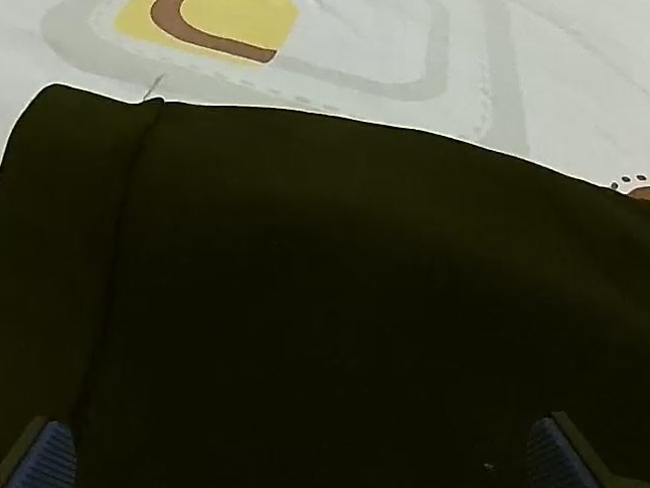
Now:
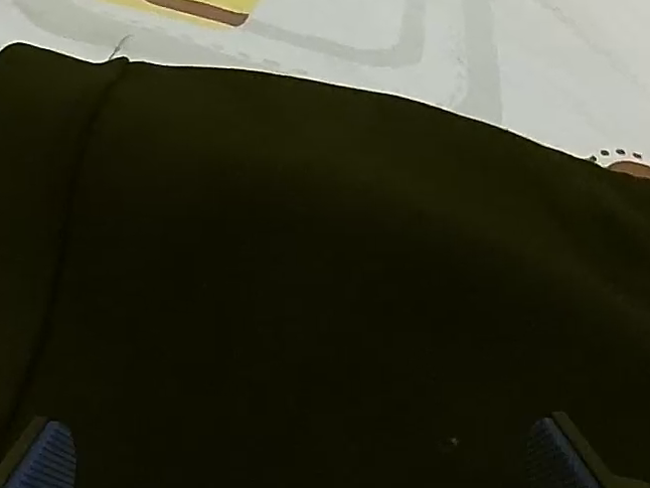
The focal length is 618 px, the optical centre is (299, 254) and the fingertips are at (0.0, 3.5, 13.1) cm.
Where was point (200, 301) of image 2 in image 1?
[242, 336]
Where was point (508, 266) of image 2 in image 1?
[536, 295]
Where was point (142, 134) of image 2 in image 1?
[182, 175]
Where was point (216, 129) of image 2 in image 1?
[254, 169]
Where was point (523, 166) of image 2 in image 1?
[548, 195]
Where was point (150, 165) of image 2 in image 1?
[191, 205]
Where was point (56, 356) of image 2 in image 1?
[104, 389]
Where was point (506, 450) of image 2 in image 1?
[512, 454]
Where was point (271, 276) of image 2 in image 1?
[309, 311]
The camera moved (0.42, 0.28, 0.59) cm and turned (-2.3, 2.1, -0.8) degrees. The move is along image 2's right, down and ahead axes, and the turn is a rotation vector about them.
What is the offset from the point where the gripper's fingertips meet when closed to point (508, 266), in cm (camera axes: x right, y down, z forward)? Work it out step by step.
Match in image 1: (536, 295)
Lens distortion: small
With the camera's turn undone = (536, 295) rotated by (2.3, -2.1, 0.8) degrees = (510, 273)
Parallax in y = 273 - 266 = 7 px, too small to triangulate
Estimated depth ≈ 18.0 cm
Right of the camera ≈ 6.3 cm
Down from the camera ≈ 0.4 cm
From the fingertips = (right, down, depth) - fingertips = (6.3, 0.4, 18.0) - (0.0, 3.5, 13.1) = (6.3, -3.1, 4.9) cm
Between the fingers? no
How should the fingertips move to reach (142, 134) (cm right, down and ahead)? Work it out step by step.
Match in image 1: (182, 175)
Lens distortion: too large to triangulate
Estimated depth ≈ 16.5 cm
Right of the camera ≈ -4.4 cm
Down from the camera ≈ -3.3 cm
From the fingertips = (right, down, depth) - fingertips = (-4.4, -3.3, 16.5) - (0.0, 3.5, 13.1) = (-4.4, -6.8, 3.4) cm
Between the fingers? no
